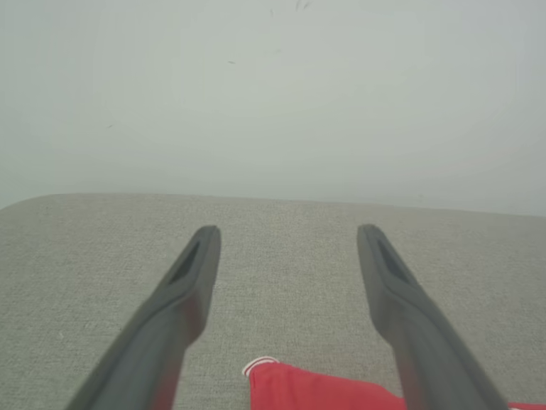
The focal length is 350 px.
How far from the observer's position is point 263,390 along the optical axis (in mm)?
223

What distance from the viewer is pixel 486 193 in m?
0.653

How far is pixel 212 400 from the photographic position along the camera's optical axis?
0.748 ft

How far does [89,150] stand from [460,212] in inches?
24.94

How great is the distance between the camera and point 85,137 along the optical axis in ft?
2.105

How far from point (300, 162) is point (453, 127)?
0.280 m

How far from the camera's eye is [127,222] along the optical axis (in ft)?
1.402

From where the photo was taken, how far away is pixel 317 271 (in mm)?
345

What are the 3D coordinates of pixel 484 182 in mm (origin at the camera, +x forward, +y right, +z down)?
(642, 411, -44)

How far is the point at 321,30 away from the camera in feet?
1.759

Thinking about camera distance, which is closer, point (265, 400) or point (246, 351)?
point (265, 400)

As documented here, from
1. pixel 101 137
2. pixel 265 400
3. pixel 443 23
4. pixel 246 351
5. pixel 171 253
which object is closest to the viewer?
pixel 265 400

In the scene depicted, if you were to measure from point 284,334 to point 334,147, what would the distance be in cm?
41.6

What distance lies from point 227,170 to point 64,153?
0.296 meters

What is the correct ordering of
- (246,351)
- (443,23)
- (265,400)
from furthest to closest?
(443,23) > (246,351) > (265,400)

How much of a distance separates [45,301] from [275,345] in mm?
201

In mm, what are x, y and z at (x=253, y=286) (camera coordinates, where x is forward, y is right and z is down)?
(324, -17, 75)

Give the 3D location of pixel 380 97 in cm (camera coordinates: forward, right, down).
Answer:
(57.8, 18.3, -18.3)

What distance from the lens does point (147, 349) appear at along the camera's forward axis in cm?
6.7

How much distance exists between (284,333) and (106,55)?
53.0cm

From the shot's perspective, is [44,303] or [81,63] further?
[81,63]

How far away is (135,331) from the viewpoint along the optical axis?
0.070 metres

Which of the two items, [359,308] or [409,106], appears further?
[409,106]
